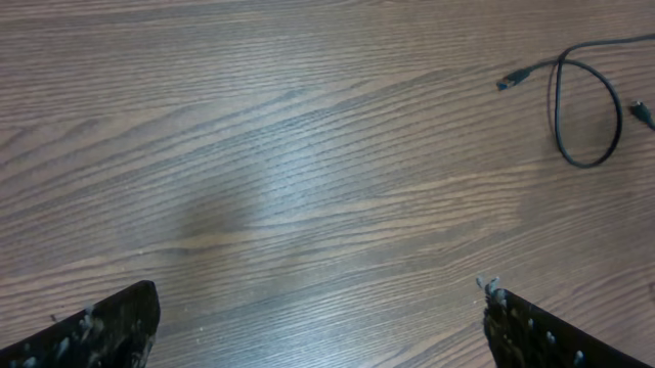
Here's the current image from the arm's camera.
Which one is farther, camera-wise: point (445, 98) or point (117, 233)?
Answer: Point (445, 98).
Is point (602, 134) less than 8 inches from the camera? (yes/no)
Answer: No.
Along the viewing direction, how far away is point (398, 193)?
Answer: ~13.8 inches.
Estimate the distance that separates point (117, 233) and point (495, 255).
Answer: ~15.2 inches.
